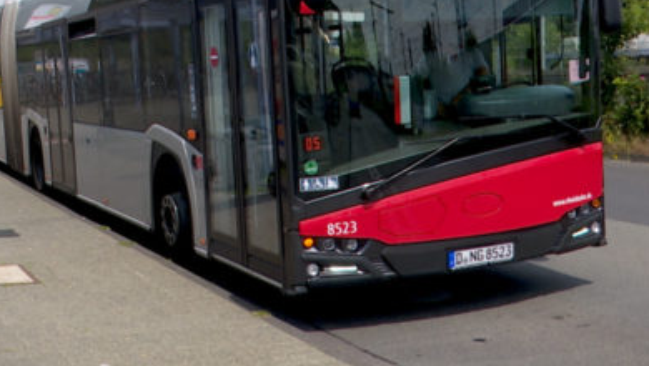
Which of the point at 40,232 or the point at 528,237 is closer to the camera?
the point at 528,237

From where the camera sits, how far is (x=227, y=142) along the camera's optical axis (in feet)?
26.3

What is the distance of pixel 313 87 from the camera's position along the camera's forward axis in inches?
264

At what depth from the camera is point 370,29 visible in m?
6.77

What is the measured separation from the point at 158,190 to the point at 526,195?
13.2 feet

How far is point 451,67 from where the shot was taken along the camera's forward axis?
22.8 ft

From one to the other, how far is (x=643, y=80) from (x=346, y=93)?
13705 mm

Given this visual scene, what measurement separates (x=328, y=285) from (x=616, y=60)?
1418 cm

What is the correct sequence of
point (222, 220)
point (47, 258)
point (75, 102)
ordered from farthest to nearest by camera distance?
point (75, 102)
point (47, 258)
point (222, 220)

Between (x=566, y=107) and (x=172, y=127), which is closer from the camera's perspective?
(x=566, y=107)

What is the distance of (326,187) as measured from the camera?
6.79 m

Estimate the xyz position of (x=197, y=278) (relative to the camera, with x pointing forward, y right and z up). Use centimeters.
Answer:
(918, -115, -86)

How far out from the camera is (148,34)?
9657 millimetres

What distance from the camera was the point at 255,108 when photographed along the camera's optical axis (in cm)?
736

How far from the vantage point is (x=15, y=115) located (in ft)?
53.9

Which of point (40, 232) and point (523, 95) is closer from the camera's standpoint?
point (523, 95)

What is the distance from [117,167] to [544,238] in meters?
5.36

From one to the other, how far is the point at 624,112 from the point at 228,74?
13281mm

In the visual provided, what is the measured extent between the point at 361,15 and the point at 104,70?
5222 millimetres

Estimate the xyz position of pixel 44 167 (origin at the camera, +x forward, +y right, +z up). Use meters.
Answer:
(15.14, -4.21, 0.24)

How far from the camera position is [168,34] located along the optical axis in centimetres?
909

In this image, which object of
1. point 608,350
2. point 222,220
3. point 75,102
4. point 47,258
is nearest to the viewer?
point 608,350

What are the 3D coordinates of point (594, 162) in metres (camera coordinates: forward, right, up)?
(7.60, 1.99, 0.16)
